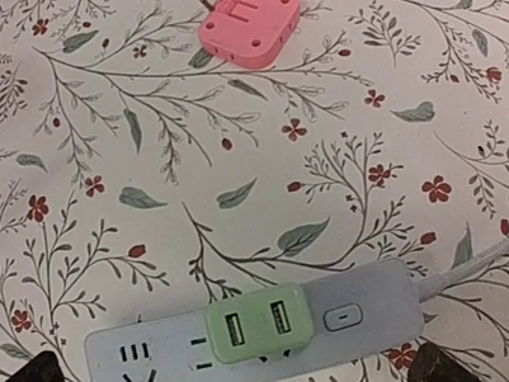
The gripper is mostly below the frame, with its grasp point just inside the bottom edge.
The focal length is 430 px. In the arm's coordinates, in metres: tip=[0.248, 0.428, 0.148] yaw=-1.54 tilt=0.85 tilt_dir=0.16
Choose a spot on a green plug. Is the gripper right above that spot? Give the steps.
Green plug: at (267, 321)
Spot straight below the gripper: (260, 359)
Error right in the picture ≈ 0.003 m
Error up in the picture ≈ 0.015 m
Picture right, in the arm's axes = (cos(yaw), sin(yaw)) = (cos(-1.54), sin(-1.54)) = (0.031, -1.000)
Picture up, in the arm's axes = (-sin(yaw), cos(yaw)) = (1.000, 0.031)
Move = error right × picture right + error up × picture up = 0.003 × (0.031, -1.000) + 0.015 × (1.000, 0.031) = (0.015, -0.003) m
Goal = tip + move = (0.248, 0.428) + (0.015, -0.003) = (0.263, 0.425) m
Distance to move = √(0.015² + (-0.003)²) = 0.015 m
Lined up (within 0.02 m)? 0.015 < 0.02, so yes
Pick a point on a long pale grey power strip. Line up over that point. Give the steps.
Long pale grey power strip: at (364, 309)
Spot straight below the gripper: (260, 359)
Error right in the picture ≈ 0.047 m
Error up in the picture ≈ 0.019 m
Picture right, in the arm's axes = (cos(yaw), sin(yaw)) = (cos(-1.54), sin(-1.54)) = (0.031, -1.000)
Picture up, in the arm's axes = (-sin(yaw), cos(yaw)) = (1.000, 0.031)
Move = error right × picture right + error up × picture up = 0.047 × (0.031, -1.000) + 0.019 × (1.000, 0.031) = (0.020, -0.046) m
Goal = tip + move = (0.248, 0.428) + (0.020, -0.046) = (0.268, 0.382) m
Distance to move = √(0.020² + (-0.046)²) = 0.050 m
Lined up before moving (within 0.02 m)? 0.050 ≥ 0.02, so no
